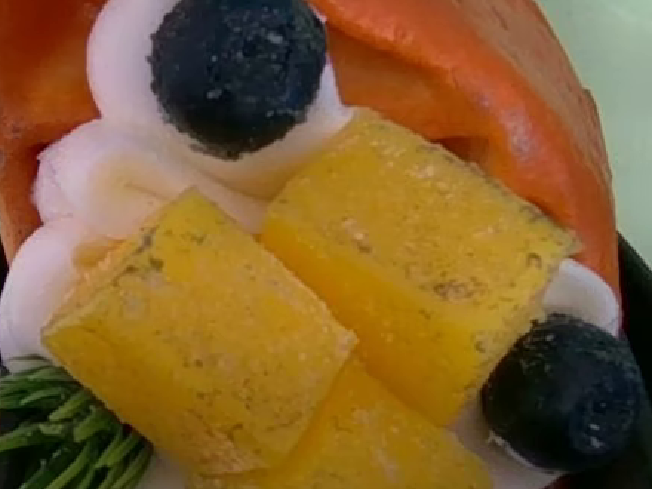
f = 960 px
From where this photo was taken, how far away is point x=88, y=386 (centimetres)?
7.7 centimetres

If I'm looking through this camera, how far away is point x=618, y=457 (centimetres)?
8.4 centimetres

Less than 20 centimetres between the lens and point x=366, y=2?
yes

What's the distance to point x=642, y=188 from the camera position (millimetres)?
141 millimetres

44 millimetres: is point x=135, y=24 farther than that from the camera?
yes

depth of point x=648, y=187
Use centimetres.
14.1 centimetres

